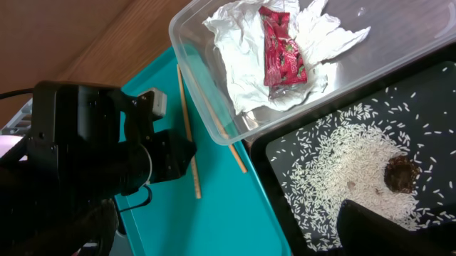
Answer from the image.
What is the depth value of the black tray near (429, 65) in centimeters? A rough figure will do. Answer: 26
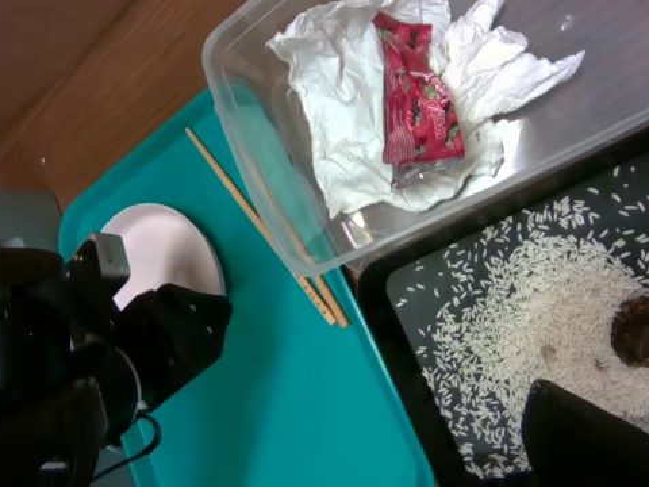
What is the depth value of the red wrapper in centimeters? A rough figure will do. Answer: 29
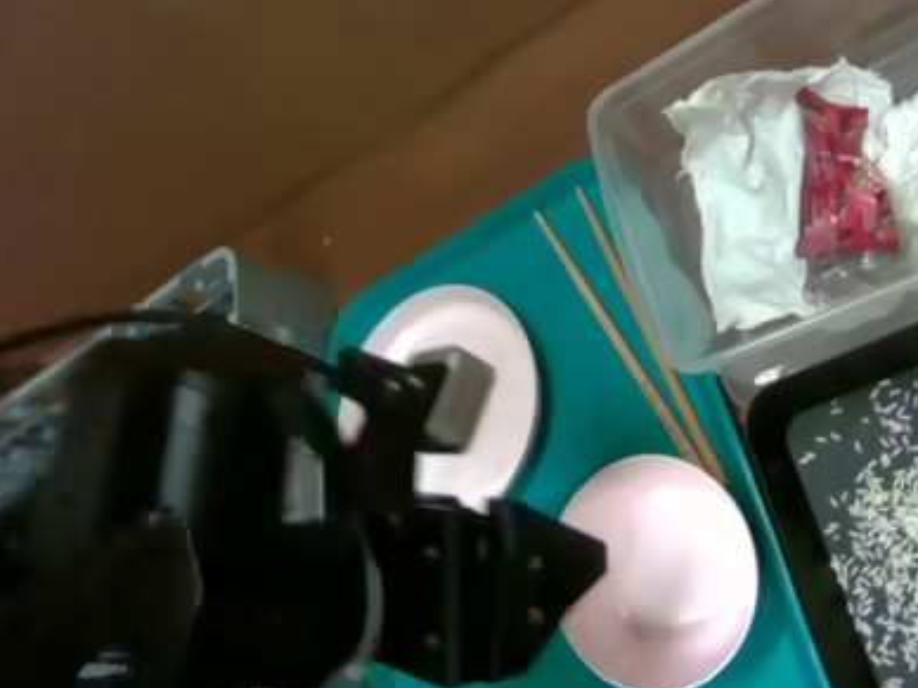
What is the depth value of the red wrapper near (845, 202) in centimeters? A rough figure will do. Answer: 41
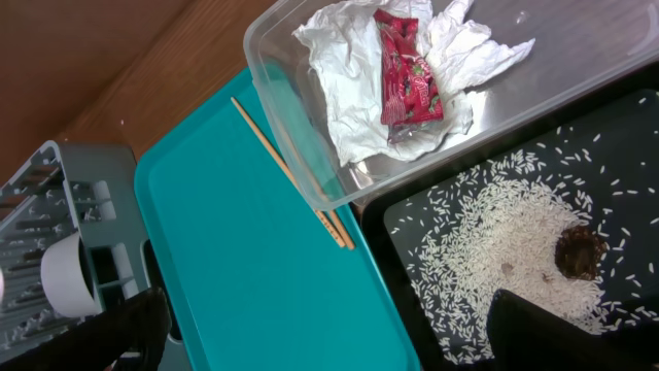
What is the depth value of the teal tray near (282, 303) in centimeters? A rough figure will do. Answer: 40
